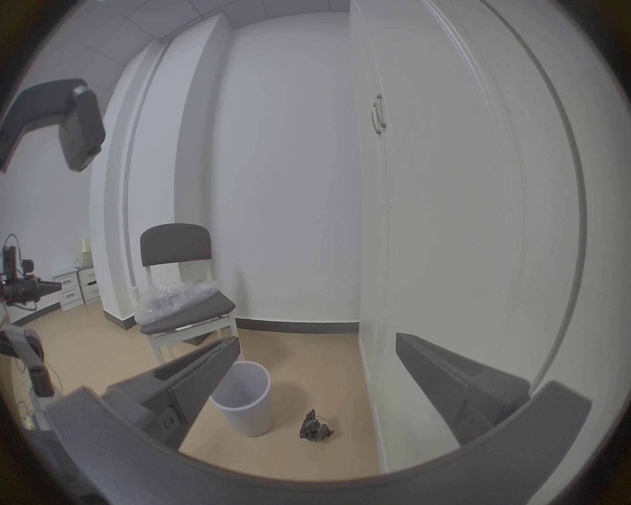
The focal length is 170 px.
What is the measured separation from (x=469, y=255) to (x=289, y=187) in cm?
100.5

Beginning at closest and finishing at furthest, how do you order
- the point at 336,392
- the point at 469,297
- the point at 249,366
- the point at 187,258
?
1. the point at 469,297
2. the point at 249,366
3. the point at 336,392
4. the point at 187,258

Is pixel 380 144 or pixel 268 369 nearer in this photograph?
pixel 380 144

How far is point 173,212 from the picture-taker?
80.3 centimetres

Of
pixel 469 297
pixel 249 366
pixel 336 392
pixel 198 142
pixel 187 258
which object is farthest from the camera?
pixel 198 142

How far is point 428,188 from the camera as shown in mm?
230

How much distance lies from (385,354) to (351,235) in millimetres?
721

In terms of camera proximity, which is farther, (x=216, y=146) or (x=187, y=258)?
(x=216, y=146)

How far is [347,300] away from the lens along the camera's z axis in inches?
42.88

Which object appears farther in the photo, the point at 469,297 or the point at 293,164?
the point at 293,164

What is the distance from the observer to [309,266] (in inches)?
42.29

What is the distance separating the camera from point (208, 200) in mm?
1059

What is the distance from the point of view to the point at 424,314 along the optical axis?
9.71 inches

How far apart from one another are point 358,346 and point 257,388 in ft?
2.15

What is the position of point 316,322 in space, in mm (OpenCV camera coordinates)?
(8, 480, 1131)

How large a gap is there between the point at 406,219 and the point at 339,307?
896 mm

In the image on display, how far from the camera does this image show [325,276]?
3.528ft

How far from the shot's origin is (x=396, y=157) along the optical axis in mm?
328

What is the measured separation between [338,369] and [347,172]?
1128 mm

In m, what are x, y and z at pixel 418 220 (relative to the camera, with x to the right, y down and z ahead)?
(0.181, -0.058, 0.271)

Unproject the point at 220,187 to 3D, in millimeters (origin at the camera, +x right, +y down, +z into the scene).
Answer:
(-660, -456, 1038)

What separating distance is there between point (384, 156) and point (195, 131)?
1.27 metres

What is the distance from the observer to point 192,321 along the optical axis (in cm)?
51.8
